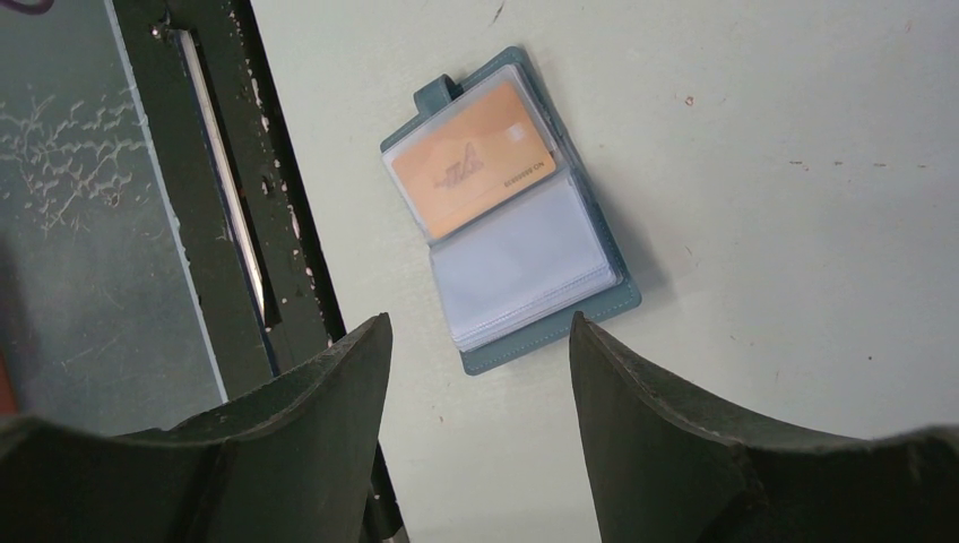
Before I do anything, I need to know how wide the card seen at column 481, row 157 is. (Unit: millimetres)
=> about 54 millimetres
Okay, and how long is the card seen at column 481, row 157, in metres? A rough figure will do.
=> about 0.09 metres
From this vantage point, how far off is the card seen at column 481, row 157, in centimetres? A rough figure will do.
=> about 27 centimetres
